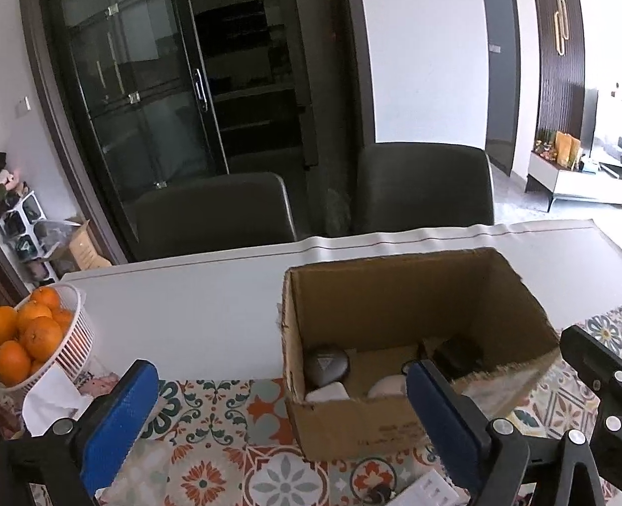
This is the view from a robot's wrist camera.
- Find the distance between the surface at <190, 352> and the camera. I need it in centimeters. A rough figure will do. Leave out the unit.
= 41
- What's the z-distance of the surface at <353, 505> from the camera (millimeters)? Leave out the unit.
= 230
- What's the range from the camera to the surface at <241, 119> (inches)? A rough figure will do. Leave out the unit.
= 117
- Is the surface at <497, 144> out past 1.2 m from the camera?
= Yes.
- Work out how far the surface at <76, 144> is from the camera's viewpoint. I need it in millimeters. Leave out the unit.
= 1214
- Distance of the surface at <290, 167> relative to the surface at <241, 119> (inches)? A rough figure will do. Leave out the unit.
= 32
